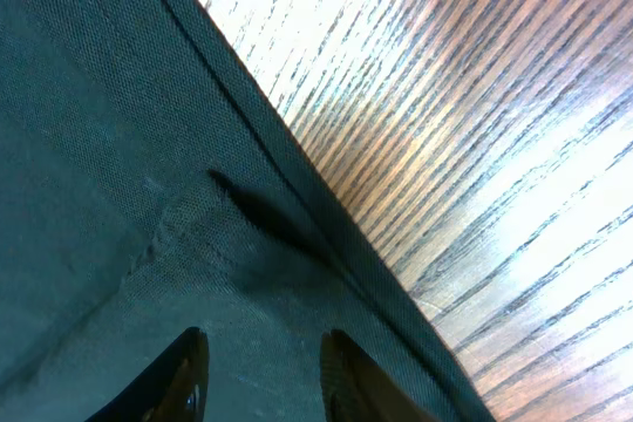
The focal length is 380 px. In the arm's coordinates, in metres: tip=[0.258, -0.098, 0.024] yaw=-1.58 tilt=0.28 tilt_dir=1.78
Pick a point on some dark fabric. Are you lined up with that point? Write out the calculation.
Dark fabric: at (118, 216)
Going straight down, the gripper lands at: (288, 276)
Offset right in the picture ≈ -0.063 m
Offset up in the picture ≈ 0.010 m
Picture right, in the arm's axes = (cos(yaw), sin(yaw)) = (cos(-1.58), sin(-1.58)) = (-0.009, -1.000)
Picture up, in the arm's axes = (-sin(yaw), cos(yaw)) = (1.000, -0.009)
Move = offset right × picture right + offset up × picture up = -0.063 × (-0.009, -1.000) + 0.010 × (1.000, -0.009) = (0.011, 0.063) m
Target = tip + move = (0.258, -0.098) + (0.011, 0.063) = (0.269, -0.035) m
Length of the move = √(0.011² + 0.063²) = 0.064 m
Lined up (within 0.02 m)? 0.064 ≥ 0.02, so no
